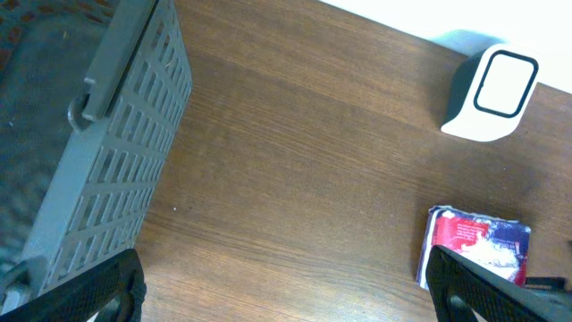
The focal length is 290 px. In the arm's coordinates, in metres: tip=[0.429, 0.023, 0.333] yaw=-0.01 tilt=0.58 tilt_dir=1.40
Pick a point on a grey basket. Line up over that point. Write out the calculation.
Grey basket: at (96, 70)
Spot straight below the gripper: (263, 210)
Error right in the image ≈ -0.105 m
Error up in the image ≈ 0.094 m
Image right, in the arm's axes = (cos(yaw), sin(yaw)) = (cos(-0.01), sin(-0.01)) = (1.000, -0.010)
Image up, in the arm's axes = (-sin(yaw), cos(yaw)) = (0.010, 1.000)
Move = error right · image right + error up · image up = -0.105 · (1.000, -0.010) + 0.094 · (0.010, 1.000) = (-0.104, 0.095) m
Target = tip + move = (0.429, 0.023) + (-0.104, 0.095) = (0.325, 0.118) m
Distance to move = √((-0.104)² + 0.095²) = 0.141 m
Lined up before the move (within 0.02 m)? 0.141 ≥ 0.02, so no
